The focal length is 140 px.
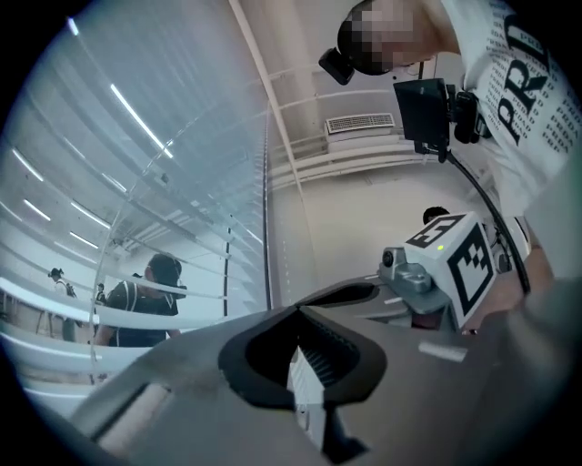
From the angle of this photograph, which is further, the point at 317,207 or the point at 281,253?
the point at 317,207

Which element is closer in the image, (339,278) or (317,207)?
(339,278)

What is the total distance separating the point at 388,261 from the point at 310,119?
7.048 ft

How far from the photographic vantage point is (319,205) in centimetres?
186.5

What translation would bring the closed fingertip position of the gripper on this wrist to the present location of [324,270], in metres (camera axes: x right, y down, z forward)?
(0.325, 0.345, 1.320)

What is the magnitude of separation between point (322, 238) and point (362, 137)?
1414mm

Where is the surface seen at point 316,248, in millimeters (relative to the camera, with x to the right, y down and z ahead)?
(273, 175, 1562)

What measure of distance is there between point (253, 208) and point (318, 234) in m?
1.476

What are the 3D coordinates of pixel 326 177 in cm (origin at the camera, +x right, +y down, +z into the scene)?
(54.9, -91.3, 211.7)

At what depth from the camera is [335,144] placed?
1.505 metres

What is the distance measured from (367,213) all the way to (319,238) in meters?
0.741

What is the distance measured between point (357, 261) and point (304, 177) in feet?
4.030

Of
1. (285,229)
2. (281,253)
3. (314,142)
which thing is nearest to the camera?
(281,253)

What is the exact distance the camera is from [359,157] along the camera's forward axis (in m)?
1.625

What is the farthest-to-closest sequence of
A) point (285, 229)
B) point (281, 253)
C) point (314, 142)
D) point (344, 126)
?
point (314, 142) > point (344, 126) > point (285, 229) > point (281, 253)

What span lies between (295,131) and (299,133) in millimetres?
73

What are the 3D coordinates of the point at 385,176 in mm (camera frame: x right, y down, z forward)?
(1530, -963, 1944)

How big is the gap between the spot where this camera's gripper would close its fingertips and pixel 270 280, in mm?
63

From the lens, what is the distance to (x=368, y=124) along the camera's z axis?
129.2cm

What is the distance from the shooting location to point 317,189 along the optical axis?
2017 millimetres

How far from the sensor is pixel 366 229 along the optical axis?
1.571m

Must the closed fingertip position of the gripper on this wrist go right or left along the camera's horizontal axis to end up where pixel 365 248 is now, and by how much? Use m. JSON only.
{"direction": "right", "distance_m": 0.818}

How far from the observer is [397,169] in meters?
1.974

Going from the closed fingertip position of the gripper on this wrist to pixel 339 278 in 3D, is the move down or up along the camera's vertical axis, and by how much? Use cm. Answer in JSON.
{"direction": "down", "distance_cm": 41.3}

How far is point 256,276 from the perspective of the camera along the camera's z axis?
0.549 ft

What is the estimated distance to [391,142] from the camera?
145.5cm

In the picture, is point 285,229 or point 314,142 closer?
point 285,229
